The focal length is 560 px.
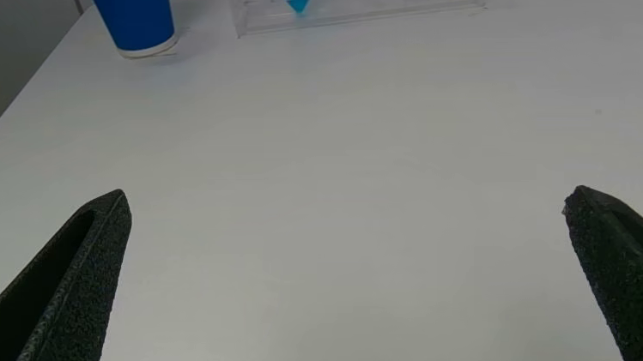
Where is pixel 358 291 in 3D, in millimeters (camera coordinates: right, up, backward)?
(18, -56, -274)

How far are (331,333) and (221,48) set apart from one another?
341mm

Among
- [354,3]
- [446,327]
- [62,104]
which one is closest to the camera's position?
[446,327]

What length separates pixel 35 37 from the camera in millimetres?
776

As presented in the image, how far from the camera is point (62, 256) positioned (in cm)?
9.7

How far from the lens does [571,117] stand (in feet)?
1.20

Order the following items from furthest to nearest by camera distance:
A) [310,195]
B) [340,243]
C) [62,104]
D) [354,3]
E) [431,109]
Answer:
[354,3], [62,104], [431,109], [310,195], [340,243]

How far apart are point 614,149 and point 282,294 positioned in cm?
21.7

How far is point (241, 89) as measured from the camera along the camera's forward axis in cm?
45.2

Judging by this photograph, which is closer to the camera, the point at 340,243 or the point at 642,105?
the point at 340,243

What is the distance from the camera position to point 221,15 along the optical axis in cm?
58.7

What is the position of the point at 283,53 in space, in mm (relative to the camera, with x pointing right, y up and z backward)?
(-33, 110, -494)

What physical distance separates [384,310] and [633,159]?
0.593 feet

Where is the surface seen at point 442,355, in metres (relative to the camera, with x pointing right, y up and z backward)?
(0.053, -0.077, -0.240)

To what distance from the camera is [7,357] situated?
7.9cm

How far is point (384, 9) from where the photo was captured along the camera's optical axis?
1.760 feet

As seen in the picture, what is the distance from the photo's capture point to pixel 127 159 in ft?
1.29

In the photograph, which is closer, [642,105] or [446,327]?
[446,327]

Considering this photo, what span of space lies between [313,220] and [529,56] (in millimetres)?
235

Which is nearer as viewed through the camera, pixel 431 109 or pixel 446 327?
pixel 446 327

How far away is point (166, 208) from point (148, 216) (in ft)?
0.04

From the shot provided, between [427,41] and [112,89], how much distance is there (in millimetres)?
273

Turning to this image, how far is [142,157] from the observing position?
39.2cm
